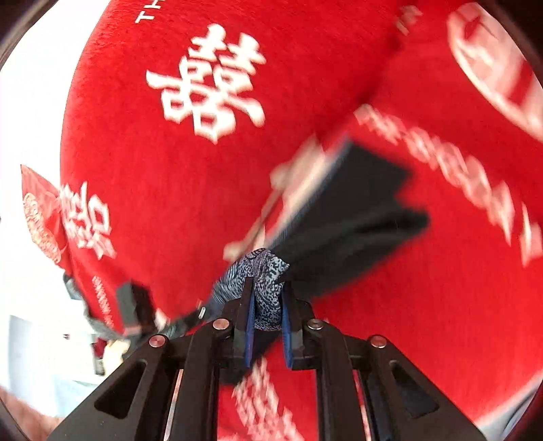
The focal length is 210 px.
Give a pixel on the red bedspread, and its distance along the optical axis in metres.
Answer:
[204, 204], 0.370 metres

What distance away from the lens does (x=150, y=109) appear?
254 mm

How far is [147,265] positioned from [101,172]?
266 mm

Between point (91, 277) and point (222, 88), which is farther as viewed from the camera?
point (91, 277)

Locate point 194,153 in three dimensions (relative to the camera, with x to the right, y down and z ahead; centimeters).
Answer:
(-11.5, -12.2, 30.8)

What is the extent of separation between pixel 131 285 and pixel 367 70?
0.45 meters

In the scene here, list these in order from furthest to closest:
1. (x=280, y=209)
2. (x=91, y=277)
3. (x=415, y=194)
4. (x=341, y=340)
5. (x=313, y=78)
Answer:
(x=91, y=277) → (x=280, y=209) → (x=313, y=78) → (x=415, y=194) → (x=341, y=340)

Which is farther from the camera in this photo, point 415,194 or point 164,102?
point 164,102

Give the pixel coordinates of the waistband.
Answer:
[266,271]

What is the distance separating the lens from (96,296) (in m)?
0.63

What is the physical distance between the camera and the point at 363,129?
27.7 cm

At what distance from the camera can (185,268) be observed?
480mm

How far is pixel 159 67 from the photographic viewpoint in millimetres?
214

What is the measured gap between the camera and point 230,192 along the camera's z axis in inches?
14.22

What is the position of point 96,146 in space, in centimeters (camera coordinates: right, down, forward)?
(-32.2, -15.9, 27.5)

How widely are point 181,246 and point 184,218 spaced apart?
7.9 cm

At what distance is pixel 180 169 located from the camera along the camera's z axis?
0.32 meters

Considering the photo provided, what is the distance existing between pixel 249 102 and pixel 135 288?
0.30m

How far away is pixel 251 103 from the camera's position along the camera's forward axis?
0.27 meters

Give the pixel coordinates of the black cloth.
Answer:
[356,217]
